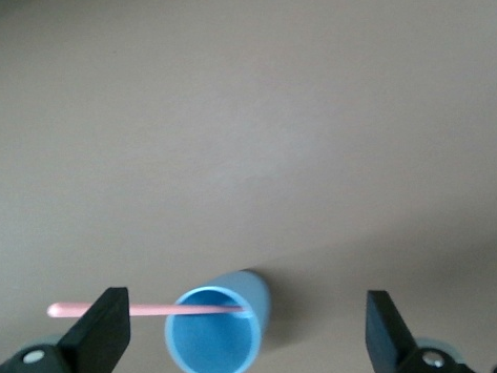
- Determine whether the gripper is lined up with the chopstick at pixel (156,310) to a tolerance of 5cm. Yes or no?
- No.
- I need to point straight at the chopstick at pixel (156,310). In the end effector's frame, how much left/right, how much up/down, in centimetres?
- 8.7cm to the left, 8.6cm down.
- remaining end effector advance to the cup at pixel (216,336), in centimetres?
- Approx. 20.5cm.
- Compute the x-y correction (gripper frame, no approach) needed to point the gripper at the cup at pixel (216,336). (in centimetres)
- 4.6cm to the left, 14.0cm down.
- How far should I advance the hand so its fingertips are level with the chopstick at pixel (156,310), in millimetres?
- Approx. 154mm.
